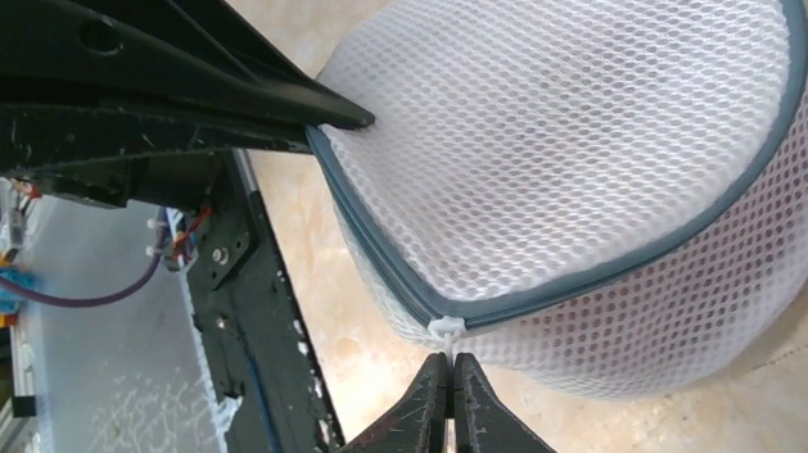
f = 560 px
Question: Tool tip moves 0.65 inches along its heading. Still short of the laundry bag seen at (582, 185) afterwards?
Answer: yep

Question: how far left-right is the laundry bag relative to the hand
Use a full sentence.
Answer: The lateral move that lines the hand up with the laundry bag is 1.4 inches to the right.

